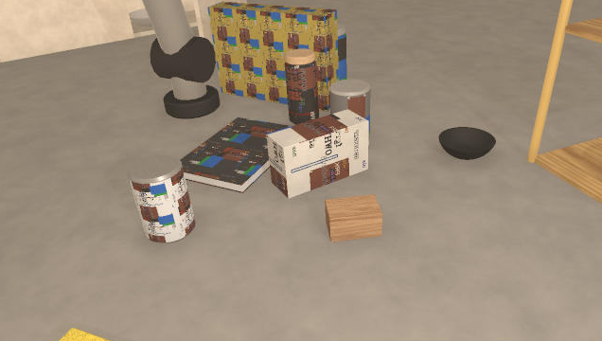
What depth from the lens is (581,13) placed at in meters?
1.597

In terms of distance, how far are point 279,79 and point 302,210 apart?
43.1 cm

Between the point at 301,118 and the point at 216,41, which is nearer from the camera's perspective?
the point at 301,118

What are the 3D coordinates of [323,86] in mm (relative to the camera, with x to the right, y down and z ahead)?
(48, -177, 1033)

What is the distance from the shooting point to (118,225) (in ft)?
2.439

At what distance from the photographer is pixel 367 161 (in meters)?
0.830

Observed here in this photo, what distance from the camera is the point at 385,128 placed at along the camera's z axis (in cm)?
97.1

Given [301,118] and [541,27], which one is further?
[541,27]

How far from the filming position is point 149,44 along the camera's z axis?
5.257 feet

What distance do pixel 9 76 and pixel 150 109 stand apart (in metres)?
0.576

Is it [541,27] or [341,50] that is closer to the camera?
[341,50]

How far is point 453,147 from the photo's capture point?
878mm

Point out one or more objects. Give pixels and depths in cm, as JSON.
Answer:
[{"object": "can", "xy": [162, 198], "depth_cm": 65.6}, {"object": "bowl", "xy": [467, 142], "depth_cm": 88.3}, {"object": "box", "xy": [265, 44], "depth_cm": 105.9}]

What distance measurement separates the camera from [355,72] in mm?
1258

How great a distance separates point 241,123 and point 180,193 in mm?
351

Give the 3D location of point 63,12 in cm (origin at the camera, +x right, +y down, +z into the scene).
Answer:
(-74.2, -49.3, 155.1)

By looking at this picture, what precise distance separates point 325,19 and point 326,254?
20.17 inches

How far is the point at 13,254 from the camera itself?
2.297 ft
